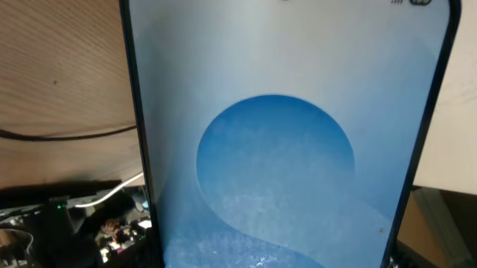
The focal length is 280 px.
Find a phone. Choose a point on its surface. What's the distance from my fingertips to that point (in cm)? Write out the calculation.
Where the fingertips would meet: pixel (268, 253), depth ≈ 9.5 cm
Phone: pixel (285, 86), depth ≈ 6.8 cm
Forward = object depth - fingertip depth = 6.8 - 9.5 = -2.7 cm
Right of the fingertips ≈ 0.4 cm
Down from the fingertips ≈ -5.0 cm
Distance = sqrt(forward^2 + right^2 + down^2) = sqrt((-2.7)^2 + 0.4^2 + (-5.0)^2) = 5.7 cm
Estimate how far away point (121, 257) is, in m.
0.075
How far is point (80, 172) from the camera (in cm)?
47.3
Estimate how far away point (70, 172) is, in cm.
45.0
